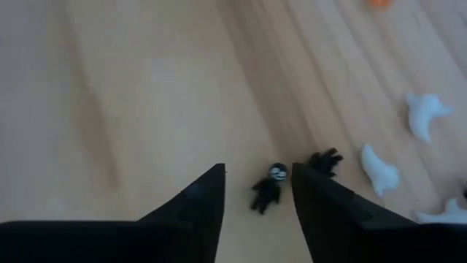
Which horizontal way, in image terms, does the tiny white figurine at [427, 109] need to be moved to align with the gripper?
Answer: left
Could you work out how the tiny white figurine at [427, 109] must move to reach the small white figurine at [454, 215], in terms of the camera's left/right, up/down and forward/back? Answer in meters. Round it.
Answer: right: 0.01m, down: 0.07m and back: 0.01m
